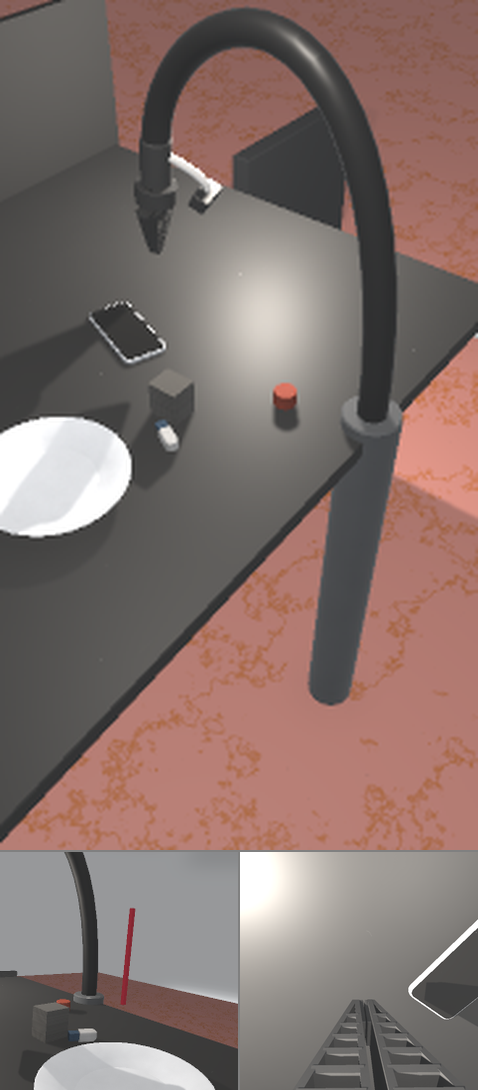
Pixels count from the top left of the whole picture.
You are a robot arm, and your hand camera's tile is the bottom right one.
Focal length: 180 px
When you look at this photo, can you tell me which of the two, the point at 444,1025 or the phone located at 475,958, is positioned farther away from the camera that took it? That's the point at 444,1025.
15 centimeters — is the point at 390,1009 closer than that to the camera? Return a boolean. False
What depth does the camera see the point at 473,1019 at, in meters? It's about 0.246 meters away.
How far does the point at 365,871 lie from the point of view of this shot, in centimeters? Around 16.0 centimeters.
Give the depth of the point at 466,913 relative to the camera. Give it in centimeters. 18.2 centimeters or so.
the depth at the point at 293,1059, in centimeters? Roughly 26.3 centimeters from the viewpoint.
